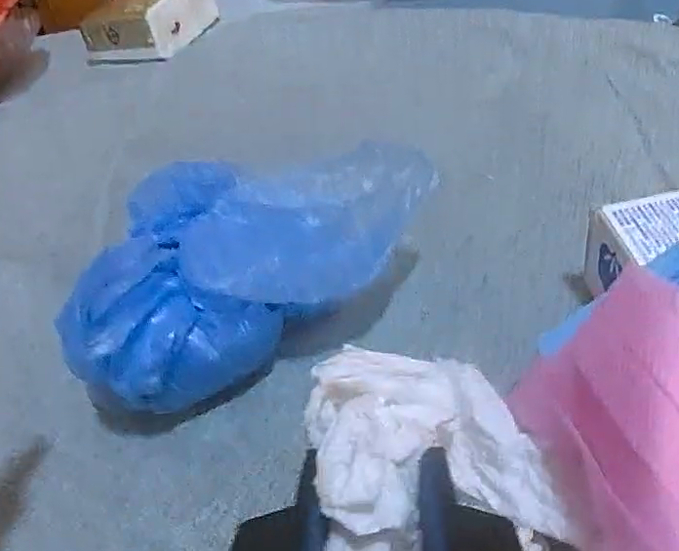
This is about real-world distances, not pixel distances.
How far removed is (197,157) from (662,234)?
9.90 inches

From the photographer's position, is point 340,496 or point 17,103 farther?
point 17,103

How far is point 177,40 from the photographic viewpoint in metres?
0.516

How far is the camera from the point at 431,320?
0.199m

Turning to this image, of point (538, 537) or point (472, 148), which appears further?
point (472, 148)

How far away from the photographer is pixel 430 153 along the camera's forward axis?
0.936 ft

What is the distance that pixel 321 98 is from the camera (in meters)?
0.362

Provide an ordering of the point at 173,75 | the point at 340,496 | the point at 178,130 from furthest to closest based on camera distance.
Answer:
1. the point at 173,75
2. the point at 178,130
3. the point at 340,496

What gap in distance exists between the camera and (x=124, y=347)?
0.532 feet

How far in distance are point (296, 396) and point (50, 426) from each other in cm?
9.1

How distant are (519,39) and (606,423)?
32.5cm

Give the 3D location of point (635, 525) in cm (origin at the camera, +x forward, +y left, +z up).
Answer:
(9.7, -5.6, -4.7)

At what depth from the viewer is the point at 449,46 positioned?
380mm

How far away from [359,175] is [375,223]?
0.021m

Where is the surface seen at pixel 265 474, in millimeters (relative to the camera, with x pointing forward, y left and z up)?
(163, 21, -56)

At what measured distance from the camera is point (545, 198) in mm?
241

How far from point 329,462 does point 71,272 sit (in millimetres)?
200

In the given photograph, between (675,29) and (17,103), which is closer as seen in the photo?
(675,29)

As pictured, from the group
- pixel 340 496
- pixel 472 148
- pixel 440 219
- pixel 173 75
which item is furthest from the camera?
pixel 173 75

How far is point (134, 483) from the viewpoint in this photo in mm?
168

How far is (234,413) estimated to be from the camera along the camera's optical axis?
0.183 metres

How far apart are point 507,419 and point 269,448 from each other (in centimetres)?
7.6

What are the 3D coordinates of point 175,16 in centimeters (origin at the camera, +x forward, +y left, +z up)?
(50.7, 15.4, 24.2)
